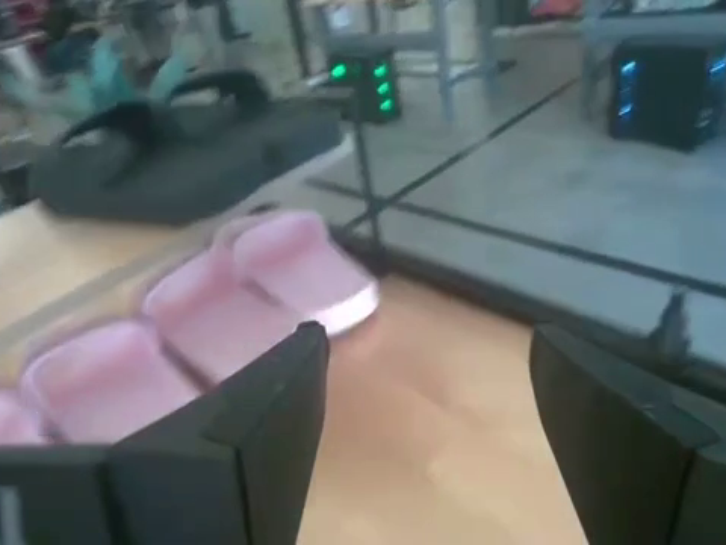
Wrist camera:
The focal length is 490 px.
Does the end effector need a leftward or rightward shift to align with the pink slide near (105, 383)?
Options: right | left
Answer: left
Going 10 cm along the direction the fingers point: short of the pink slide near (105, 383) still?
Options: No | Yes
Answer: Yes
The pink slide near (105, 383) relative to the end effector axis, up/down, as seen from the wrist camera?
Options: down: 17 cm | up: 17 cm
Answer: down: 17 cm
